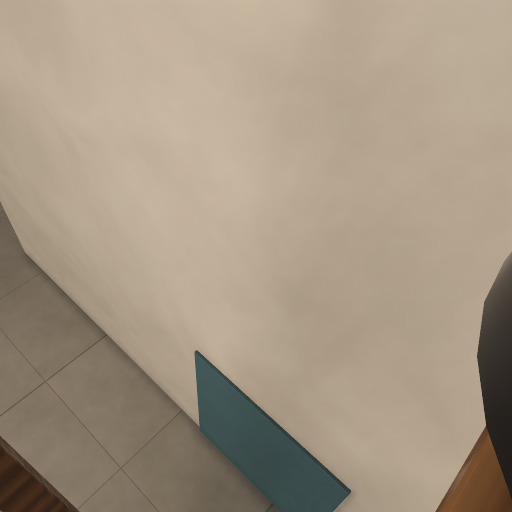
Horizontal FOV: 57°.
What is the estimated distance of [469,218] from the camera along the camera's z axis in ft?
1.495

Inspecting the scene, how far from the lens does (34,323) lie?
1.932m

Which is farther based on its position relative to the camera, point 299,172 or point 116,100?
point 116,100

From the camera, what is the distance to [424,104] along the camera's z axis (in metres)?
0.422

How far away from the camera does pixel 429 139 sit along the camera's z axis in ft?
1.437

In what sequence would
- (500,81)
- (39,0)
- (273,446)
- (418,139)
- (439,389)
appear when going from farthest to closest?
(273,446) > (39,0) > (439,389) > (418,139) > (500,81)

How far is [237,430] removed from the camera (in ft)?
4.500

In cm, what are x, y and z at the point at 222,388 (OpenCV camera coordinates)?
(-8.8, 34.8, 124.8)

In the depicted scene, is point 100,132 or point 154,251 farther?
point 154,251

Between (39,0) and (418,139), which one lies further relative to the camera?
(39,0)

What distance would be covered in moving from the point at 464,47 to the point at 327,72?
0.455ft

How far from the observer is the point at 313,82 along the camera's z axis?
0.493 metres

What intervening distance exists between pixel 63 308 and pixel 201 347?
3.352 feet

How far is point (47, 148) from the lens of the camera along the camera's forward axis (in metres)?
1.166

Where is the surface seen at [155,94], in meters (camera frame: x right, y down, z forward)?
(-0.150, -0.241, 0.707)

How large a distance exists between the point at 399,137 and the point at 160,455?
1.509 meters

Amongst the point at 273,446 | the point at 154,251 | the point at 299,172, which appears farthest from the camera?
the point at 273,446

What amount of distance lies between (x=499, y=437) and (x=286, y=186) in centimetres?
46.9

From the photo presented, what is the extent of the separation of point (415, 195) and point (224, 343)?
0.695m

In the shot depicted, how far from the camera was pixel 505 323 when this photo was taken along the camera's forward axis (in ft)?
0.616

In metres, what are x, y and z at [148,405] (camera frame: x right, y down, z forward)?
(-0.397, 0.552, 1.752)

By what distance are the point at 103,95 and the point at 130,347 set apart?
3.768 ft

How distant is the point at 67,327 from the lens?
1.931 m
